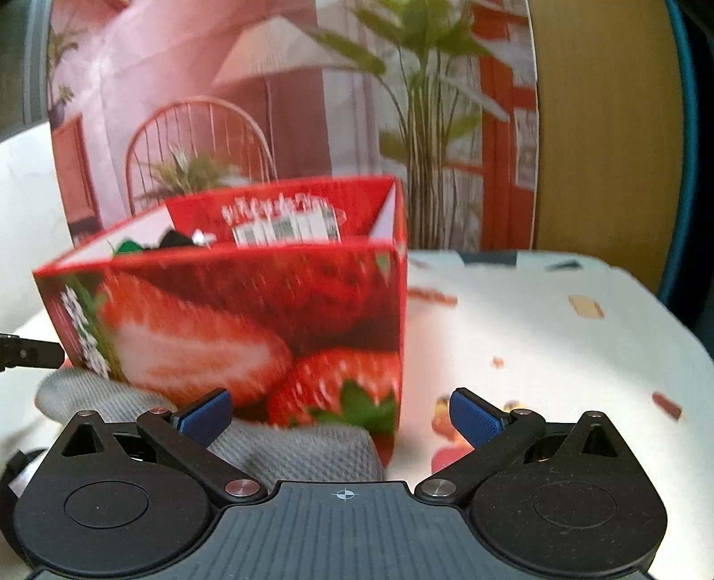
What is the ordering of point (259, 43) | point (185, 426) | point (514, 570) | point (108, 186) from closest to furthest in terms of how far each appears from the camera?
point (514, 570)
point (185, 426)
point (259, 43)
point (108, 186)

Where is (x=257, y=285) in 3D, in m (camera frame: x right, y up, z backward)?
(-0.043, 0.013, -0.164)

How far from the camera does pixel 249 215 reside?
38.4 cm

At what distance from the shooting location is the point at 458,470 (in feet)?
0.204

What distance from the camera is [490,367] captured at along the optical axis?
0.258 meters

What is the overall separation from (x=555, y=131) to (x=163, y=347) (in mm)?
669

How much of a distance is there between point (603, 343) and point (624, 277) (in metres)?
0.215

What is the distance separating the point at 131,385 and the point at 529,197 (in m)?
0.675

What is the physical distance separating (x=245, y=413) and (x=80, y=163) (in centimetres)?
93.9

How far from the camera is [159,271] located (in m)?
0.170

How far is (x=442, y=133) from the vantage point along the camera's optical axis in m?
0.524

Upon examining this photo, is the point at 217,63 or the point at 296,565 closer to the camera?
the point at 296,565

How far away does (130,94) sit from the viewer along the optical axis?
548mm

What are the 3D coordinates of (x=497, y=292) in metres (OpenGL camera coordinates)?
(0.183, 0.022, -0.368)

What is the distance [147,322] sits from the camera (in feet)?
0.631

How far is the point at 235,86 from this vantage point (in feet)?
1.744

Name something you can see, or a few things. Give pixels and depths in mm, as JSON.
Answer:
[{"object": "cloth", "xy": [303, 450], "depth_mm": 152}]

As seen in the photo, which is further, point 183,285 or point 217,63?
point 217,63
